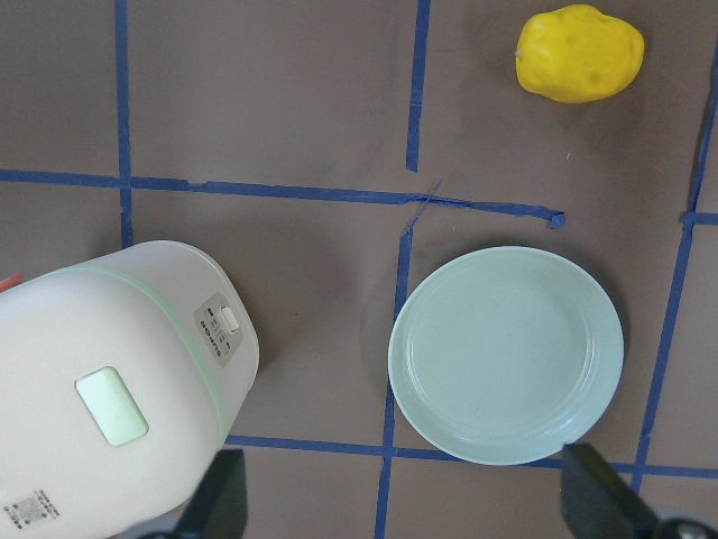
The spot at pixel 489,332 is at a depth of 45.6 cm.
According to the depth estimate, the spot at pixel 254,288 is 46.4 cm from the camera.
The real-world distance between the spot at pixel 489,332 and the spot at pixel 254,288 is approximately 21.3 cm.
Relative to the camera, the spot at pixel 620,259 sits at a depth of 44.6 cm.
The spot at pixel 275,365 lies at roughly 47.9 cm from the camera.
